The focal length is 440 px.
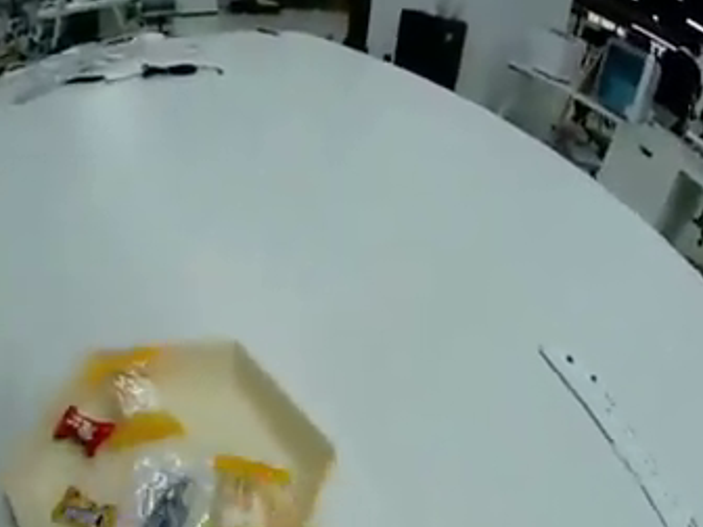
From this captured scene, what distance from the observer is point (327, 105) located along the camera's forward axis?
0.890 m

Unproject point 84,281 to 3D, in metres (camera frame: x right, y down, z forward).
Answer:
(-0.263, 0.009, 0.384)

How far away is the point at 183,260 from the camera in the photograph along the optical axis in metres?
0.431

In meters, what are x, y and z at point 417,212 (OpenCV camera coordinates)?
(0.089, -0.070, 0.590)

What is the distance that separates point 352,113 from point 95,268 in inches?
24.42

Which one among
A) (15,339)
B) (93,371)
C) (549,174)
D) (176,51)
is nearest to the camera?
(93,371)

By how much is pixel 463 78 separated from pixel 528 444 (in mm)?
2748

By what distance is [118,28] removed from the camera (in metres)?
4.139

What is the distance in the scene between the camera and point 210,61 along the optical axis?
1136 millimetres

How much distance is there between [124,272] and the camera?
1.321 ft

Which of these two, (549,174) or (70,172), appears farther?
(549,174)

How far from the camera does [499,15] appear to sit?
233.6 centimetres

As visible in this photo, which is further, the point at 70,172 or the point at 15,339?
the point at 70,172

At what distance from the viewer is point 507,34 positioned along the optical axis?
237.8 cm

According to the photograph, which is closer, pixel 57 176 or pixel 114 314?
pixel 114 314

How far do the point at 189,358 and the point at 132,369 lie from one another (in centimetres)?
4.4

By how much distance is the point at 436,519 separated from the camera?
0.269 m

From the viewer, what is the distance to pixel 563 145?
2676 mm

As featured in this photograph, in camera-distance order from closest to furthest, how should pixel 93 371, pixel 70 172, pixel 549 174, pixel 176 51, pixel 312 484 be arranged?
1. pixel 312 484
2. pixel 93 371
3. pixel 70 172
4. pixel 549 174
5. pixel 176 51

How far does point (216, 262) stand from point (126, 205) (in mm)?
167

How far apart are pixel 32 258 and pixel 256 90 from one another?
660 mm

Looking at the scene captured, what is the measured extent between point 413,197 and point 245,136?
0.954 feet

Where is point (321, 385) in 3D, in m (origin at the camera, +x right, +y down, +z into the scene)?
(-0.023, 0.097, 0.342)
